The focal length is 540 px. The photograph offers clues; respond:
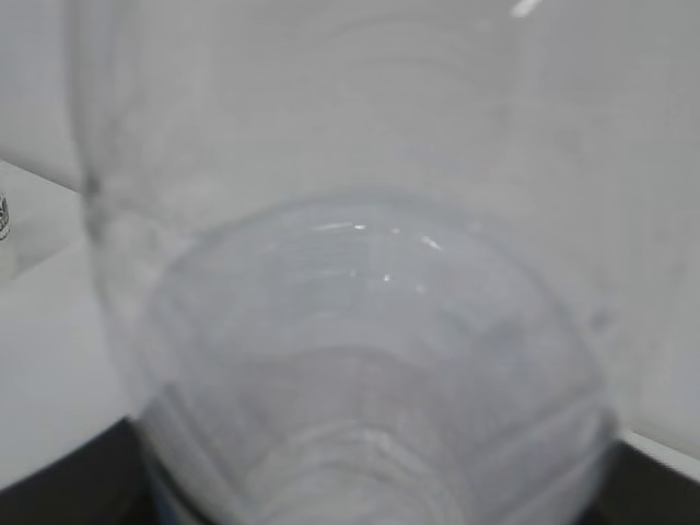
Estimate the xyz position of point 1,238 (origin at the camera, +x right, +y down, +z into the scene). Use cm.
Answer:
(-35.5, -0.4, 54.8)

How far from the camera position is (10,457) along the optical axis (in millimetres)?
353

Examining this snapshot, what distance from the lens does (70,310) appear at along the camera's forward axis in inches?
18.77

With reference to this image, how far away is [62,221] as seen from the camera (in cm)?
59.7

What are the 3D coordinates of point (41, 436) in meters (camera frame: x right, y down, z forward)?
(-0.212, 0.132, 0.369)

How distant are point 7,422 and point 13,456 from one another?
0.106 feet

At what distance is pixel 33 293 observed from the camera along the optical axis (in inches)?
19.46

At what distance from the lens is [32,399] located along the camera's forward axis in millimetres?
393

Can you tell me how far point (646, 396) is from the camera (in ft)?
1.206

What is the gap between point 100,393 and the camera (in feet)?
1.320

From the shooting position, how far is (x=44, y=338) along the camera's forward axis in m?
0.446

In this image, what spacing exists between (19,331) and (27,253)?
0.125 metres

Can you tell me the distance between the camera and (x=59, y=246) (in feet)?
1.829

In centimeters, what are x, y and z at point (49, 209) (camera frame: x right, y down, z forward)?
(-34.6, -3.8, 61.8)
